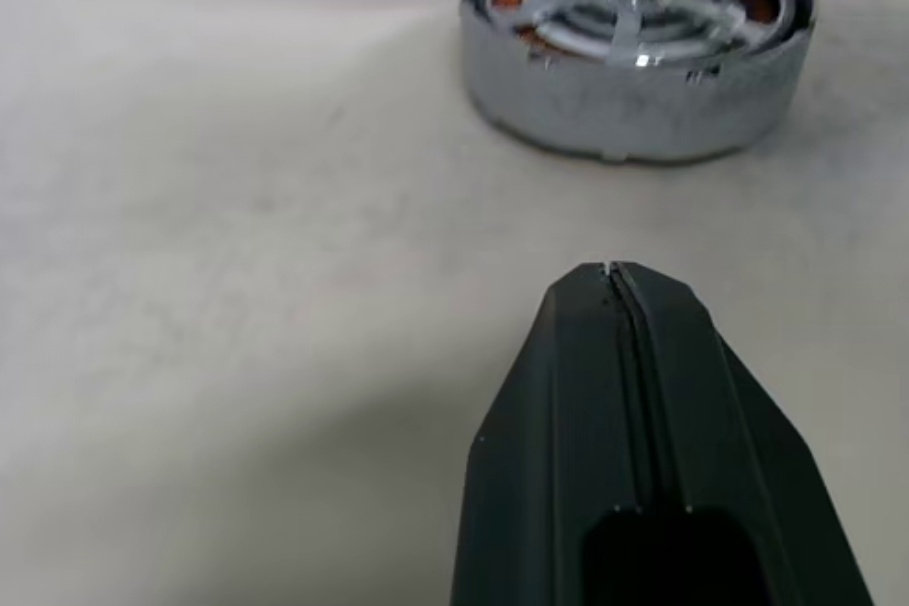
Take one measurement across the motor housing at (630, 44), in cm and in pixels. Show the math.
True size ~ 8.5 cm
Edges: (461, 23), (802, 67)
Size in pixels = sqrt((802 - 461)**2 + (67 - 23)**2) = 344 px
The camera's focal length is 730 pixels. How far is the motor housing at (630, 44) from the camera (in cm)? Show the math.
Depth = focal length * true size / size in pixels = 730 * 8.5 / 344 = 18.0 cm
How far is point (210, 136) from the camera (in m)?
0.184
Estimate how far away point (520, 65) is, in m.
0.168
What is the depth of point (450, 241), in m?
0.160
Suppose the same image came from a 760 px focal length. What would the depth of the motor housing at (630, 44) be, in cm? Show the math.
Depth = focal length * true size / size in pixels = 760 * 8.5 / 344 = 18.8 cm
